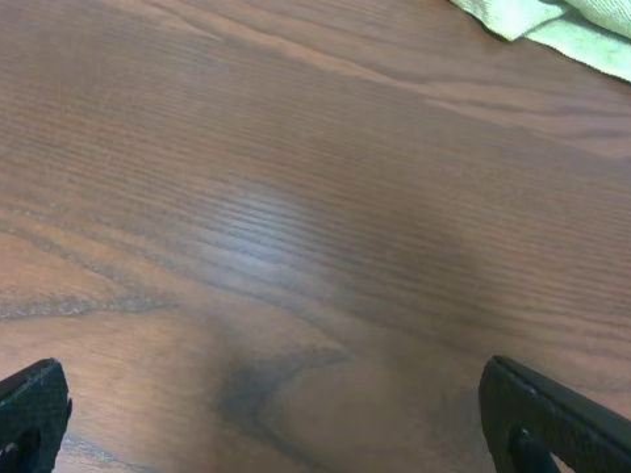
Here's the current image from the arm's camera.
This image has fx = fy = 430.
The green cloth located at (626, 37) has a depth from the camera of 13.8 inches.
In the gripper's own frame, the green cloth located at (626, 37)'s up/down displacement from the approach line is 2.9 inches up.
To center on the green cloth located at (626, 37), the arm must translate right.
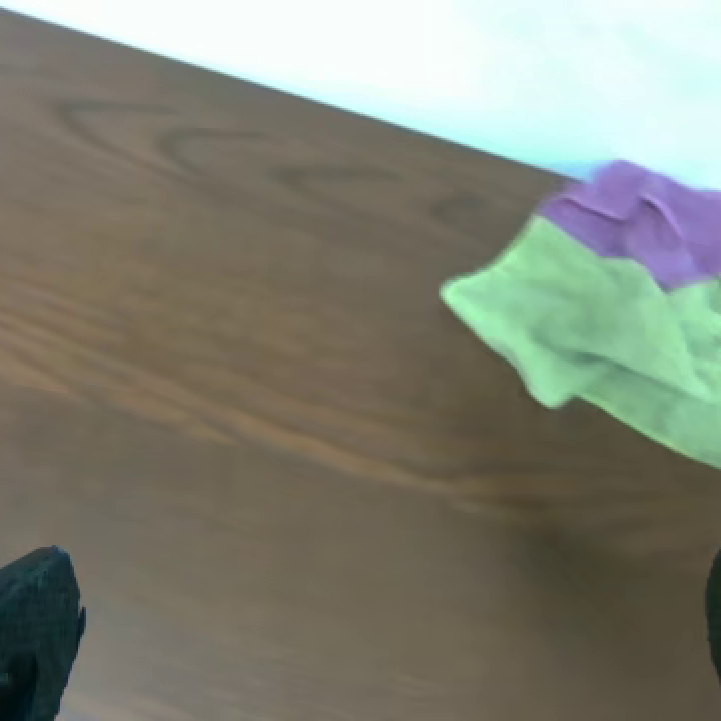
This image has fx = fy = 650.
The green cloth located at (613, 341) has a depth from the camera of 19.0 inches.
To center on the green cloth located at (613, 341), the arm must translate right.
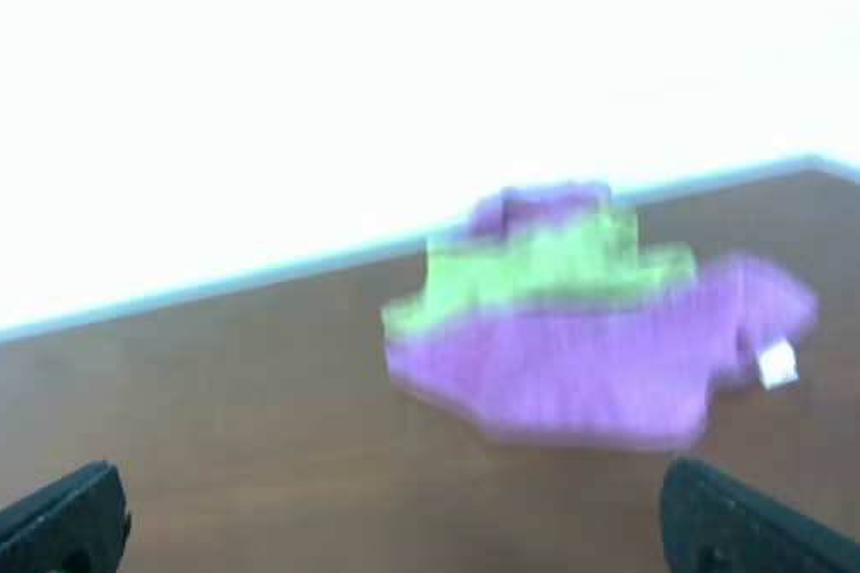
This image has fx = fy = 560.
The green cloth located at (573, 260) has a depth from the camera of 17.7 inches.
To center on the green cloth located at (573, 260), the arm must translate right.
